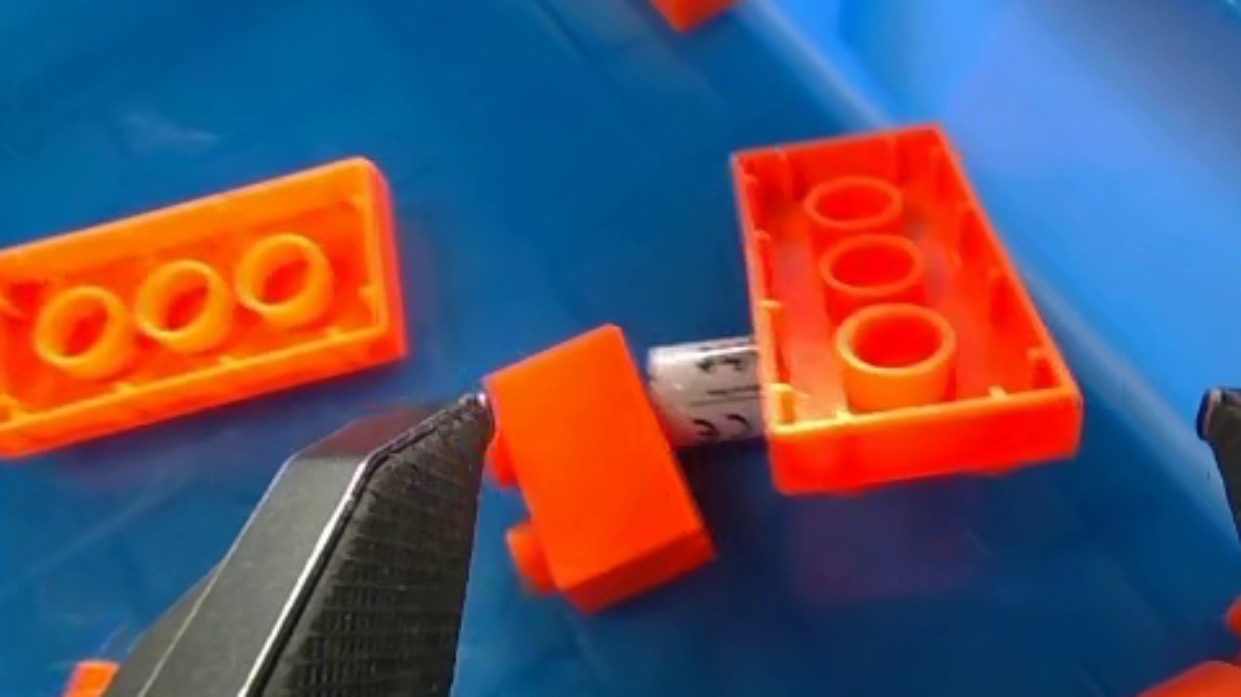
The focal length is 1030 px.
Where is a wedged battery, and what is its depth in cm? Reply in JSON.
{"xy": [703, 392], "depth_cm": 13.8}
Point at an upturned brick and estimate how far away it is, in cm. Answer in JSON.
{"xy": [895, 314], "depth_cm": 12.3}
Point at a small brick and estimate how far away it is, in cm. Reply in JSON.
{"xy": [597, 470], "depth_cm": 13.0}
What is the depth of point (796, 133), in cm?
17.0
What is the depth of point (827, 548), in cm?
13.8
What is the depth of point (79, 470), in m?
0.155
